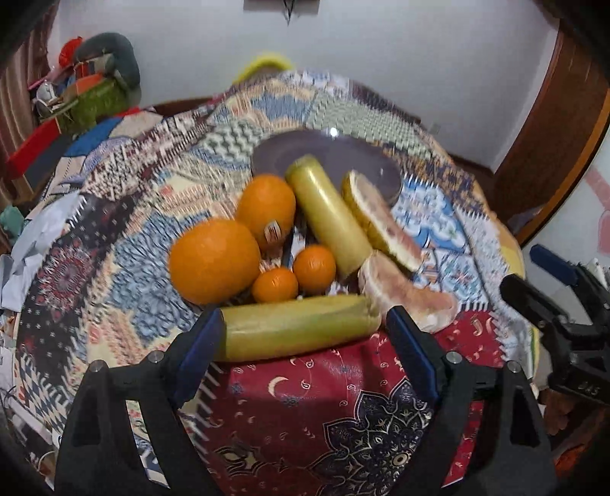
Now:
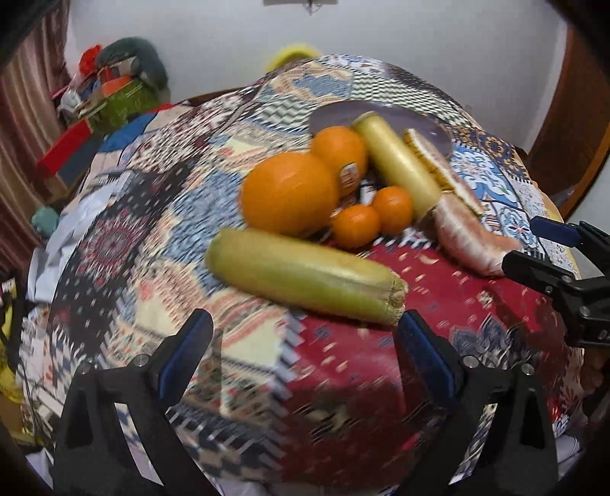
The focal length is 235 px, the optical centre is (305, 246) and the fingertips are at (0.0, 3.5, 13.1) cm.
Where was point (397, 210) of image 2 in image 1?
[317, 272]
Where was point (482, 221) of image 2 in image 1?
[416, 276]
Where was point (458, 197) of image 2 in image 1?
[389, 255]
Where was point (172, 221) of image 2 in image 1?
[113, 267]
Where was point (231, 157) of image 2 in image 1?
[169, 198]
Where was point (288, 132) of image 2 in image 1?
[231, 167]
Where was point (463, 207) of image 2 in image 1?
[393, 266]
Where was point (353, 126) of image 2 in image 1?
[287, 176]
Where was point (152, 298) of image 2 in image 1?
[100, 342]
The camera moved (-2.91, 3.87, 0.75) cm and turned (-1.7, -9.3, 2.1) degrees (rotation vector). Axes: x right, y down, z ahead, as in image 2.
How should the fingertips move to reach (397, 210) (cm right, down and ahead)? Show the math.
In image 1: (317, 272)
Lens distortion: small
With the camera's turn undone = (317, 272) rotated by (1.7, 9.3, -2.1) degrees = (357, 264)
Disparity in y = 264 - 210 = 54 px
Pixels from centre = 264 - 246 = 18 px
Depth = (focal length * move down - pixels from centre * move ahead) / disparity = (235 * 3.87 - 18 * 0.75) / 54 = (909.45 - 13.5) / 54 = 895.95 / 54 = 16.6 cm
Right of the camera ≈ 6.9 cm
Down from the camera ≈ -2.7 cm
Offset = (right, down, depth) - fingertips = (6.9, -2.7, 16.6) - (0.0, 3.5, 13.1) = (6.9, -6.2, 3.5) cm
If I closed now, would that point be between the fingertips? no
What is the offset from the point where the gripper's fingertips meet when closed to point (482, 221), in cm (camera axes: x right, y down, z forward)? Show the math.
In image 1: (416, 276)
Lens distortion: too large to triangulate
Depth ≈ 17.6 cm
Right of the camera ≈ 16.7 cm
Down from the camera ≈ -2.3 cm
Offset = (right, down, depth) - fingertips = (16.7, -2.3, 17.6) - (0.0, 3.5, 13.1) = (16.7, -5.8, 4.5) cm
If I closed now, would that point be between the fingertips? no
